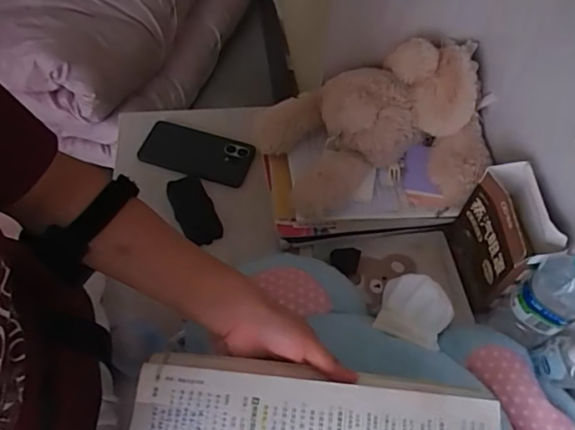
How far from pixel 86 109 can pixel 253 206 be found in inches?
16.77

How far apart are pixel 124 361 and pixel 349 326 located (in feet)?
0.861

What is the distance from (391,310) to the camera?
553 millimetres

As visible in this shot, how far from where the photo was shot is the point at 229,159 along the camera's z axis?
2.512ft

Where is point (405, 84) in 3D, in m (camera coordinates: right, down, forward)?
(0.156, -0.172, 0.666)

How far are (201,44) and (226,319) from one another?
94.7 cm

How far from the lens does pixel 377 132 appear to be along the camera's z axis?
0.646 m

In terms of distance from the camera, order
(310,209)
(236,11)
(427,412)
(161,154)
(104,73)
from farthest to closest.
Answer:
(236,11)
(104,73)
(161,154)
(310,209)
(427,412)

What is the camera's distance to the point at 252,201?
0.733 meters

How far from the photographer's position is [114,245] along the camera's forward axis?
42.7 cm

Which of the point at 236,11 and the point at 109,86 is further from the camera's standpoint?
the point at 236,11

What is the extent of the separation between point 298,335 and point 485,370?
0.248 m

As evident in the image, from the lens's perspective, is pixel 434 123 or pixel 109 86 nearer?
pixel 434 123

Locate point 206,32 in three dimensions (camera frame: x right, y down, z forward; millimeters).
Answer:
(-193, -437, 1218)

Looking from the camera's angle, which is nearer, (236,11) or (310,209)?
(310,209)

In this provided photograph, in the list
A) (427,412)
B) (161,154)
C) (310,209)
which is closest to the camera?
(427,412)

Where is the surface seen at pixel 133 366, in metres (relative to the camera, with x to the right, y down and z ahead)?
(-0.178, 0.175, 0.592)

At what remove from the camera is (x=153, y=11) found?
1.084m

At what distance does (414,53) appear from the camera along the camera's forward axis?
65.2 cm

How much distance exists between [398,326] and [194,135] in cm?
43.3

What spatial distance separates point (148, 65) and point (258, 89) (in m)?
0.314

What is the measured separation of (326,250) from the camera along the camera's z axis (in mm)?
684

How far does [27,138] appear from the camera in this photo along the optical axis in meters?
0.350
